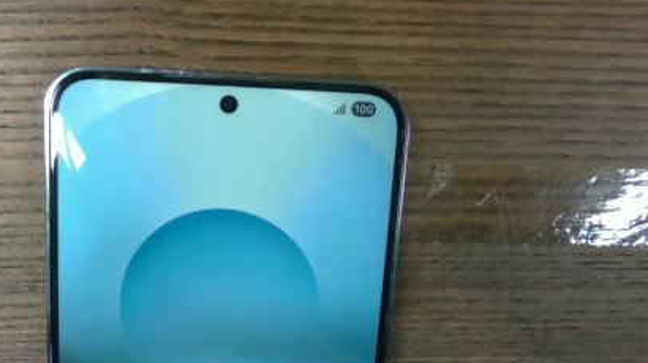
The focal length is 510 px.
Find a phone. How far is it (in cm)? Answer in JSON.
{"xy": [223, 291], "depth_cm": 11.0}
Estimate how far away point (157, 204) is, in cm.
10.6
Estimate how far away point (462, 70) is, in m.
0.108
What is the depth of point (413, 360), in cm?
11.7
